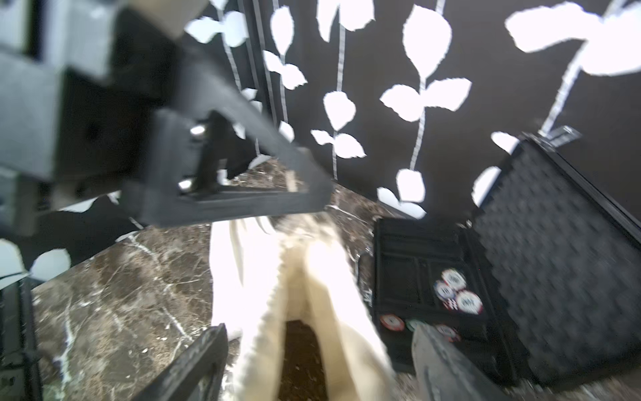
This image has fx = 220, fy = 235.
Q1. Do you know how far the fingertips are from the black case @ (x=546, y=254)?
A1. 0.389 metres

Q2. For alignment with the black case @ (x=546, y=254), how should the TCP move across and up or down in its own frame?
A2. right by 0.320 metres and down by 0.108 metres

